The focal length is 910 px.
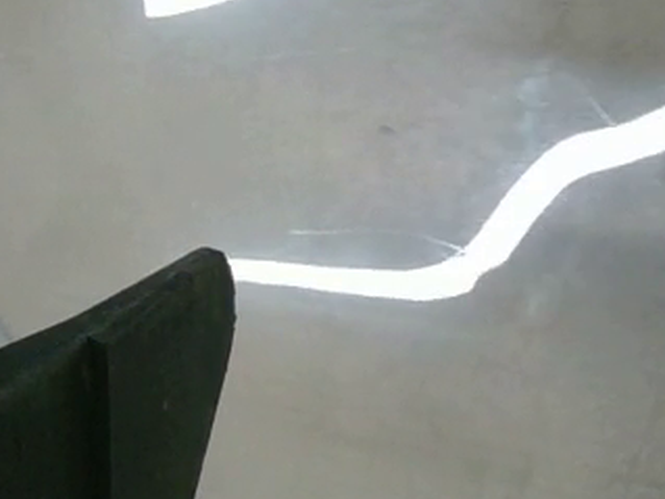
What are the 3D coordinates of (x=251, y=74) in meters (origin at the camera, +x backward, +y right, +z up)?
(-0.212, -0.018, 0.040)

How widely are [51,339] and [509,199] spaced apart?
0.11 metres

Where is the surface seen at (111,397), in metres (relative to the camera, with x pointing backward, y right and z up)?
(-0.111, -0.024, -0.017)

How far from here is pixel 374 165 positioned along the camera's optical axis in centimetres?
20.6

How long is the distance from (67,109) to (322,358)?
0.09 meters

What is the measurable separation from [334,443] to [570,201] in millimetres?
110

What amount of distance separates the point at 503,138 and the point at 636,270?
3.9cm

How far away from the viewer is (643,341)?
7.44 inches

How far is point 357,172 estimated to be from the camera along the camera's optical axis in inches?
8.23

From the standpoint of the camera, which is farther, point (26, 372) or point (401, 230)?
point (401, 230)

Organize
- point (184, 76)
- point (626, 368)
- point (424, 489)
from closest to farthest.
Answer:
point (626, 368), point (184, 76), point (424, 489)

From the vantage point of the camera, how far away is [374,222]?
0.702 feet

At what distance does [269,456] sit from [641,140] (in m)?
0.16

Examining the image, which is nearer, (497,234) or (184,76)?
(497,234)

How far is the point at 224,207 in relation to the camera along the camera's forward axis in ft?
0.78

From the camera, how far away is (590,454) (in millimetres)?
212

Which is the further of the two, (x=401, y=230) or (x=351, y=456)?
(x=351, y=456)

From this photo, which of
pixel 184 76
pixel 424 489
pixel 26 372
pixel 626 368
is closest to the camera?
pixel 26 372

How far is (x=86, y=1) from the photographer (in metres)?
0.23

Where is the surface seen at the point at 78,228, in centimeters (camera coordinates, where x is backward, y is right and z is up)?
(-27.4, -7.0, 0.7)

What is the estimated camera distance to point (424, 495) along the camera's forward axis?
25.0 centimetres

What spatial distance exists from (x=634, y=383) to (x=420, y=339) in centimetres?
5.4

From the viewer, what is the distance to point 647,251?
0.18 m
